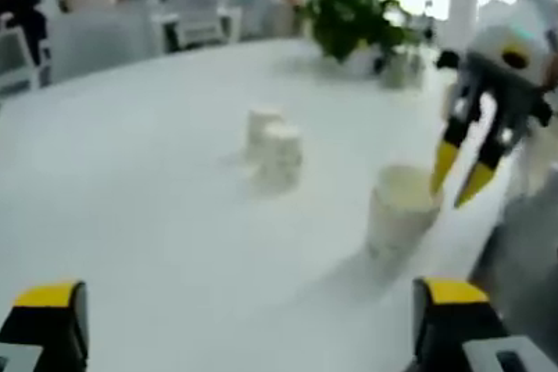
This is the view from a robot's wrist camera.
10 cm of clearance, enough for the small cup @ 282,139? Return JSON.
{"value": true}
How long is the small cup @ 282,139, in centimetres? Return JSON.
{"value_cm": 8.8}
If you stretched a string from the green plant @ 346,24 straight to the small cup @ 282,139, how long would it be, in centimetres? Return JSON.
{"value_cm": 55.4}
